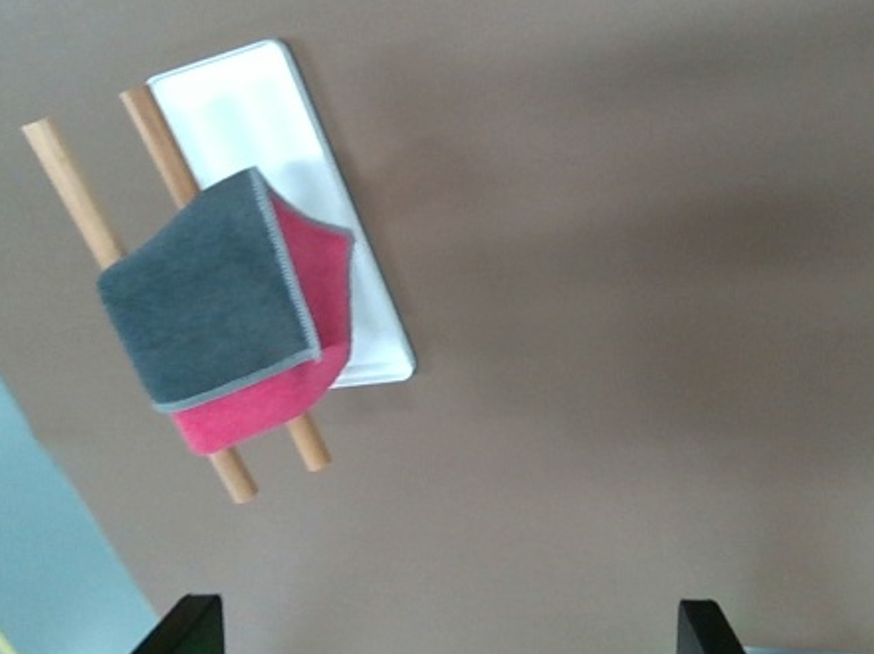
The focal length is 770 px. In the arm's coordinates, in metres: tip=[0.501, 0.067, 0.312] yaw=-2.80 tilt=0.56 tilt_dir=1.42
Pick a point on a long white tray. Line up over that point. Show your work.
Long white tray: pixel (246, 125)
Spot straight below the gripper: (645, 133)
Error right in the image ≈ -0.245 m
Error up in the image ≈ -0.015 m
Image right, in the arm's axes = (cos(yaw), sin(yaw)) = (cos(-2.80), sin(-2.80)) = (-0.942, -0.335)
Image up, in the arm's axes = (-sin(yaw), cos(yaw)) = (0.335, -0.942)
Move = error right × image right + error up × image up = -0.245 × (-0.942, -0.335) + (-0.015) × (0.335, -0.942) = (0.226, 0.096) m
Target = tip + move = (0.501, 0.067) + (0.226, 0.096) = (0.727, 0.163) m
Distance to move = √(0.226² + 0.096²) = 0.246 m
Lined up before the move (within 0.02 m)? 0.246 ≥ 0.02, so no
